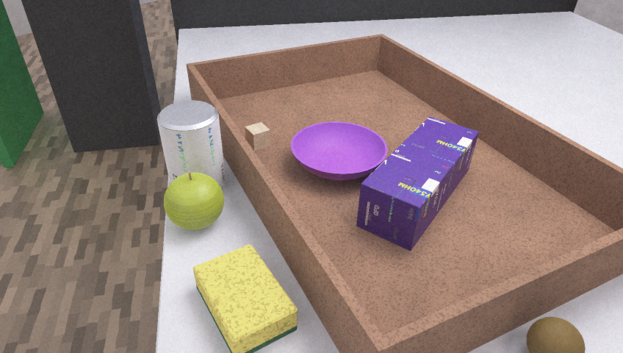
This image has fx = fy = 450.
Estimate the depth separation of the block near (258, 136) relative to the sponge near (245, 300). [centimeters]
25.0 cm
In this picture, how far from the camera is the bowl near (339, 150), in centimeters?
68.1 cm
Range to the can near (192, 140), in centimeters?
53.6 cm
What depth would a depth sensor at the camera report for the point at (151, 272), in centimeters?
132.0 cm
